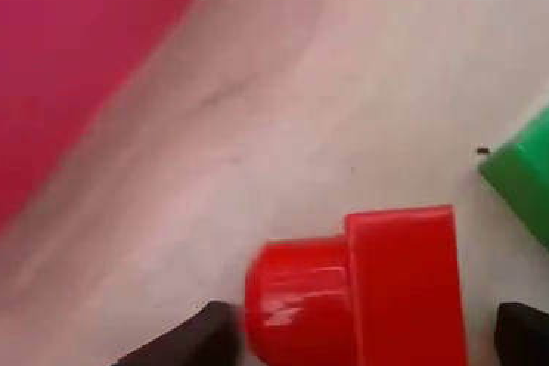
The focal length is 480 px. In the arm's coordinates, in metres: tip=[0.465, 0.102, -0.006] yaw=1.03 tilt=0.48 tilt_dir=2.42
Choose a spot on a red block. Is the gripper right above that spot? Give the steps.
Red block: pixel (353, 294)
Spot straight below the gripper: (363, 331)
Offset right in the image ~ -0.007 m
Offset up in the image ~ 0.008 m
Image right, in the arm's axes = (cos(yaw), sin(yaw)) = (cos(1.03), sin(1.03)) = (0.515, 0.857)
Image up, in the arm's axes = (-sin(yaw), cos(yaw)) = (-0.857, 0.515)
Move = offset right * image right + offset up * image up = -0.007 * (0.515, 0.857) + 0.008 * (-0.857, 0.515) = (-0.010, -0.002) m
Target = tip + move = (0.465, 0.102) + (-0.010, -0.002) = (0.455, 0.100) m
Distance to move = sqrt((-0.010)**2 + (-0.002)**2) = 0.010 m
Lined up (within 0.02 m)? 0.010 < 0.02, so yes
